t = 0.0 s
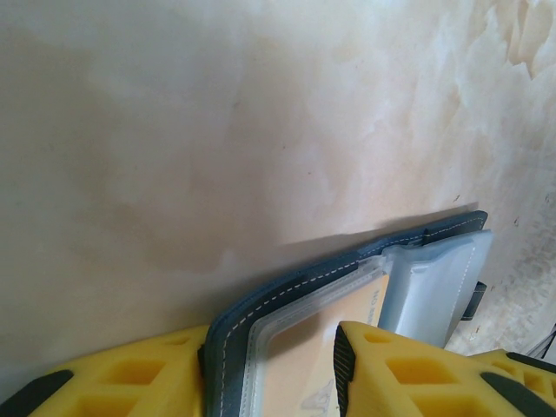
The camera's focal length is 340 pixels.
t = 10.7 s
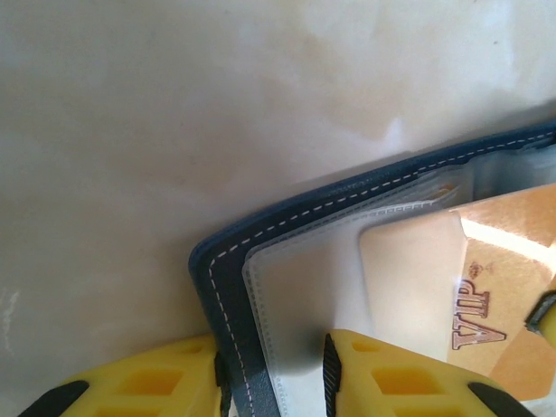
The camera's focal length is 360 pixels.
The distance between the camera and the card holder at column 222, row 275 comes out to 7.5 cm.
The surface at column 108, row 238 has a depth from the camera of 6.7 cm.
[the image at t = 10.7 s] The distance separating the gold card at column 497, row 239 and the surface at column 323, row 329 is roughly 4.7 cm.
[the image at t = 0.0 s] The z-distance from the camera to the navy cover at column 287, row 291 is 9.0 cm.
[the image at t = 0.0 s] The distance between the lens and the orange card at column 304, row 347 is 9.7 cm.
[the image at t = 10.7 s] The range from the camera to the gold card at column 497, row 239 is 8.4 cm.
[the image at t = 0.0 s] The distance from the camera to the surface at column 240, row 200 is 8.1 cm.
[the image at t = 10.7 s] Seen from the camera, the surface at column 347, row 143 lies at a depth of 7.8 cm.
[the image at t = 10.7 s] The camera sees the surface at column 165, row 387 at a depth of 7.0 cm.
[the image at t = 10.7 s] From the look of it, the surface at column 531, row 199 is 7.9 cm from the camera.
